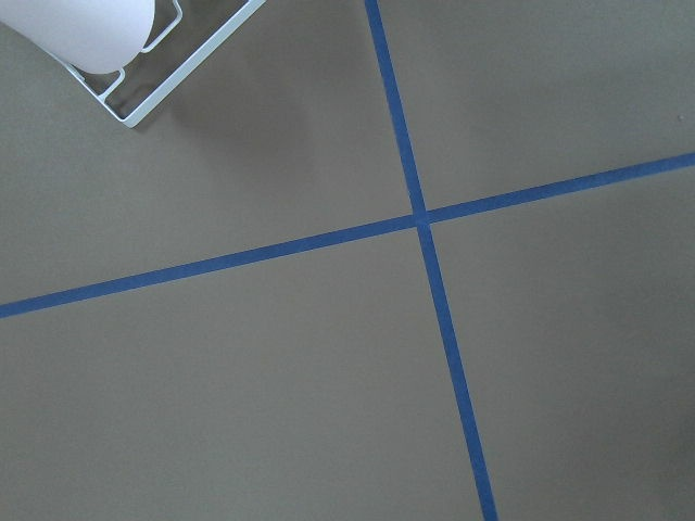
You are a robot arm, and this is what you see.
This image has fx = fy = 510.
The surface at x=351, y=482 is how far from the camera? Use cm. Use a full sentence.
Along the camera's viewing axis, the surface at x=351, y=482 is 36.8 cm out.
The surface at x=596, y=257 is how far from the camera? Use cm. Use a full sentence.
Along the camera's viewing axis, the surface at x=596, y=257 is 37.2 cm out.
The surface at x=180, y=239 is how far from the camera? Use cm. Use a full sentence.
Along the camera's viewing axis, the surface at x=180, y=239 is 38.6 cm out.
